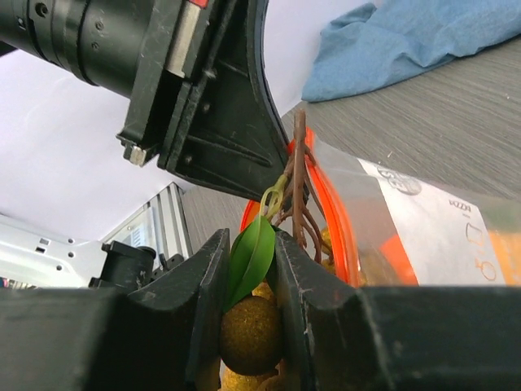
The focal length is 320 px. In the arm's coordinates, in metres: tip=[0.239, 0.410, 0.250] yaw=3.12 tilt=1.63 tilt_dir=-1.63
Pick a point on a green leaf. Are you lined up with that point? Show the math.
Green leaf: pixel (254, 246)
Spot straight below the gripper: (383, 368)
Gap right in the image ≈ 0.008 m, ignoring height (the point only appears left of the landing spot because of the viewpoint)
Gap up in the image ≈ -0.015 m, ignoring height (the point only appears above the landing spot because of the viewpoint)
Image right, in the arm's axes = (cos(yaw), sin(yaw)) = (cos(3.12), sin(3.12)) = (-1.000, 0.022)
Image up, in the arm's axes = (-sin(yaw), cos(yaw)) = (-0.022, -1.000)
Move = gap right * image right + gap up * image up = 0.008 * (-1.000, 0.022) + (-0.015) * (-0.022, -1.000) = (-0.008, 0.015) m
Target = tip + move = (0.239, 0.410) + (-0.008, 0.015) = (0.231, 0.425) m
Length of the move = sqrt((-0.008)^2 + 0.015^2) = 0.017 m
Lined up (within 0.02 m)? 0.017 < 0.02, so yes
